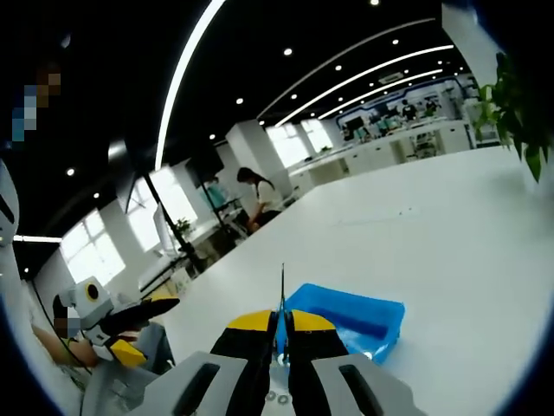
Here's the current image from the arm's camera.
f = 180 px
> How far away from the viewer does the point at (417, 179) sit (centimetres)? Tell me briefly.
The point at (417, 179) is at a depth of 52.3 centimetres.
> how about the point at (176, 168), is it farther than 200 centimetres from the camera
Yes.
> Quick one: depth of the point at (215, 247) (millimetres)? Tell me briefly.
The camera is separated from the point at (215, 247) by 2757 millimetres.
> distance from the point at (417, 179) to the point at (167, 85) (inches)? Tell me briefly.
The point at (417, 179) and the point at (167, 85) are 111.0 inches apart.
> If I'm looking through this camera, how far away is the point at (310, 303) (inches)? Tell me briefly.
The range from the camera to the point at (310, 303) is 10.8 inches.
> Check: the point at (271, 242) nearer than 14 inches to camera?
No.
